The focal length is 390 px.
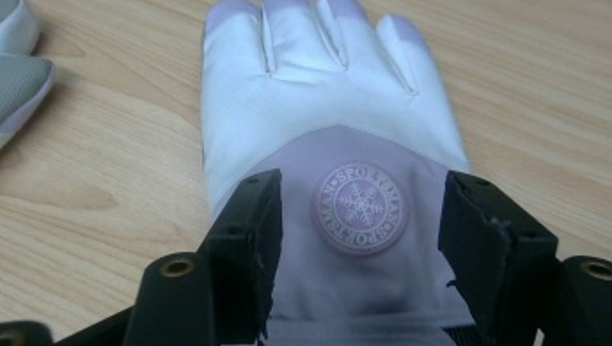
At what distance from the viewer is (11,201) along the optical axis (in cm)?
16.8

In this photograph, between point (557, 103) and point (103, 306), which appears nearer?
point (103, 306)

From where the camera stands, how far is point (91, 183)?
0.17 m

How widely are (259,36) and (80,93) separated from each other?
97 millimetres

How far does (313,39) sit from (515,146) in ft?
0.36

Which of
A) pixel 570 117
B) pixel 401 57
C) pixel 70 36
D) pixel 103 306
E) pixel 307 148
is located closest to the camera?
pixel 307 148

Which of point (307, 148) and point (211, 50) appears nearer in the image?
point (307, 148)

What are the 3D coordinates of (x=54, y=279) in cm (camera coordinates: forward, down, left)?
(15.2, 4.2, 9.8)

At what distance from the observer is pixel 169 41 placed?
21.3 cm

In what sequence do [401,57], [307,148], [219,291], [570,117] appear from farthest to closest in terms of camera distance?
[570,117] > [401,57] > [307,148] > [219,291]

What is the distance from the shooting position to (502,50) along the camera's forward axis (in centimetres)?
21.3

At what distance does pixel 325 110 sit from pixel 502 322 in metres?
0.09

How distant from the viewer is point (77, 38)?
0.21 m

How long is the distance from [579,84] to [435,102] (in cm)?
10.6

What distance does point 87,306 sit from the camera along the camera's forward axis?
148mm

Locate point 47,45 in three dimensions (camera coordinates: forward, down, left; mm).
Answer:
(211, -67, 137)

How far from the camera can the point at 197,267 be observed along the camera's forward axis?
6.9 cm

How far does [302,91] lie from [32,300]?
0.426ft

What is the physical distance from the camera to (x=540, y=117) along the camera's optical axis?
191 millimetres

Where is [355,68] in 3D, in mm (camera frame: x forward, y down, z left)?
(158, -43, -21)

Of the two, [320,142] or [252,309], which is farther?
[320,142]

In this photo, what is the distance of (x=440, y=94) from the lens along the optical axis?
0.532ft

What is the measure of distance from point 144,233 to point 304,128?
83 mm
